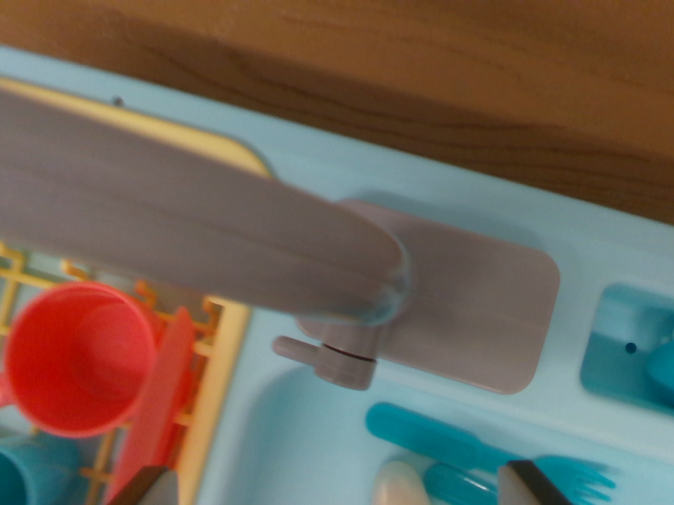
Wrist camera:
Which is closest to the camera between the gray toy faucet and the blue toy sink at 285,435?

the gray toy faucet

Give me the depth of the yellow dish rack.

22.7 cm

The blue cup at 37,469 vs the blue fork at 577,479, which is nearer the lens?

the blue cup

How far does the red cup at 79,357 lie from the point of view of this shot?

28.5 cm

